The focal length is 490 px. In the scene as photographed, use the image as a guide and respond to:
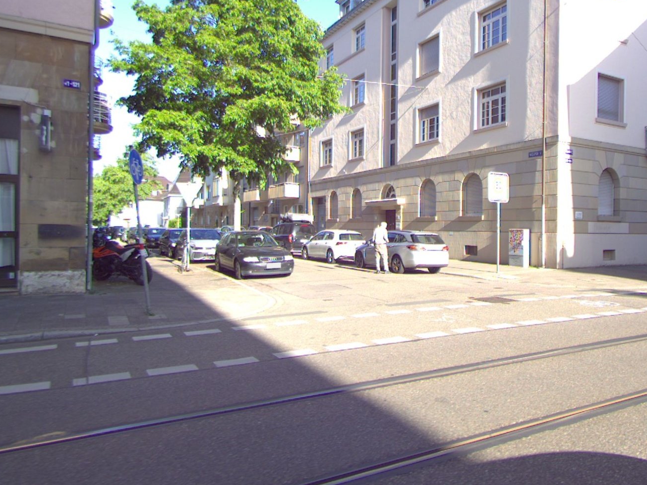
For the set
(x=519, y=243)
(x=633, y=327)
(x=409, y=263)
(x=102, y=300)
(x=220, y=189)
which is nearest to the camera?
(x=633, y=327)

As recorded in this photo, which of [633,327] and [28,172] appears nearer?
[633,327]

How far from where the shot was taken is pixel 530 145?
1809 cm

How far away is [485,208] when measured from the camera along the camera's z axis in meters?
20.3

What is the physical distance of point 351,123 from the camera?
3069 centimetres

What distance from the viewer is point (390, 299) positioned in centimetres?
990

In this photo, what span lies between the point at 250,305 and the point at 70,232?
4209mm

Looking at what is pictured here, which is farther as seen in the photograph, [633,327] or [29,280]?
[29,280]

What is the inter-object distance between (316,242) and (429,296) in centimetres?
1276

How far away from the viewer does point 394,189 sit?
26407 mm

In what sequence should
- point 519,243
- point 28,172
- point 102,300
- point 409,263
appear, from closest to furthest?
point 102,300 → point 28,172 → point 409,263 → point 519,243

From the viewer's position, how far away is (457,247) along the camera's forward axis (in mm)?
21944

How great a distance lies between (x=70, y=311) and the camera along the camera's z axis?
845cm

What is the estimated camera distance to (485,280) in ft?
44.2

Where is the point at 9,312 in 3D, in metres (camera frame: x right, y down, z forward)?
(-4.97, 1.07, 8.23)

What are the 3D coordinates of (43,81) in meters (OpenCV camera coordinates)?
(-5.63, -3.14, 10.25)

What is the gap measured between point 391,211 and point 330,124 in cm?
907

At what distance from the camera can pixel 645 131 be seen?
1949cm

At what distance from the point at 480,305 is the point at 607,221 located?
41.8ft

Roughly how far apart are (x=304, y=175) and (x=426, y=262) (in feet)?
71.1

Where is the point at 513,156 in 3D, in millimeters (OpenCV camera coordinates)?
(7568, -3300, 18810)

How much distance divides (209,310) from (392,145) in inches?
780

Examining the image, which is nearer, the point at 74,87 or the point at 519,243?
the point at 74,87
